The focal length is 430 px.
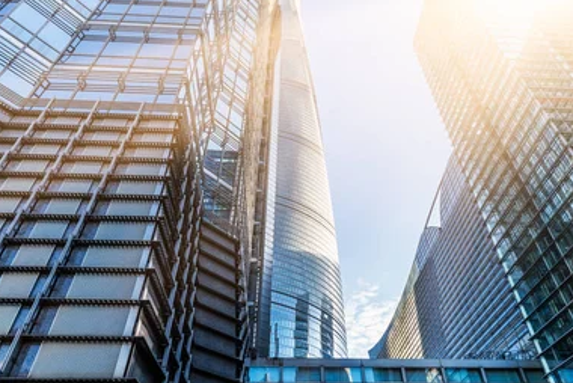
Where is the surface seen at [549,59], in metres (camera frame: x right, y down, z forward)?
(29.10, -14.47, 47.53)

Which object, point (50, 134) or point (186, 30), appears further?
point (186, 30)

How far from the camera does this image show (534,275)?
37.1 meters

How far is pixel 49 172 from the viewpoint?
650 inches

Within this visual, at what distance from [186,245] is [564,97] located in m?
39.4

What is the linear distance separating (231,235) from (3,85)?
14348 mm

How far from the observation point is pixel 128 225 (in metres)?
15.5

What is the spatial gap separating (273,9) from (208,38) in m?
53.3

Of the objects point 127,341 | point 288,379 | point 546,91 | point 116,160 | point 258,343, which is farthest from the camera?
point 258,343

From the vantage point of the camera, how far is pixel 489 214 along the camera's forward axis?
46.5 metres

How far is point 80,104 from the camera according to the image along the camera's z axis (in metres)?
19.5

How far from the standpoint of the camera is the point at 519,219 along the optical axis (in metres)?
40.9

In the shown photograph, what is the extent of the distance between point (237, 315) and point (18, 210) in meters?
13.7

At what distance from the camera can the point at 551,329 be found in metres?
34.2

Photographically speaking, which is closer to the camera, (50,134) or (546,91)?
(50,134)

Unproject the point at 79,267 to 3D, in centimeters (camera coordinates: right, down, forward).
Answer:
(-667, 249, 1394)

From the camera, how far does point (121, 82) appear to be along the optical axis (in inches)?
815

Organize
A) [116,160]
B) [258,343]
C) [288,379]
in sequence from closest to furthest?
[116,160] → [288,379] → [258,343]

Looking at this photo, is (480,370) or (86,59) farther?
(480,370)

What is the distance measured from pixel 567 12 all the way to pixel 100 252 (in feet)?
261

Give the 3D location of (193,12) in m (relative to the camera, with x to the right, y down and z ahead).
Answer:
(-5.25, -10.12, 25.29)

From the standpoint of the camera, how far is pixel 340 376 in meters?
33.5

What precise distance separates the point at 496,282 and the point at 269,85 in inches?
2050
